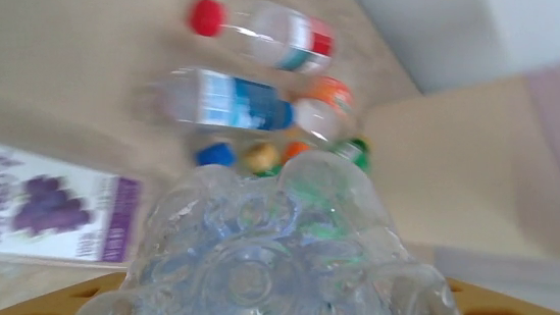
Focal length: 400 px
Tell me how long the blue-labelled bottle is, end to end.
11.1 cm
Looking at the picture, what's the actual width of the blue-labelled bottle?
4.2 cm
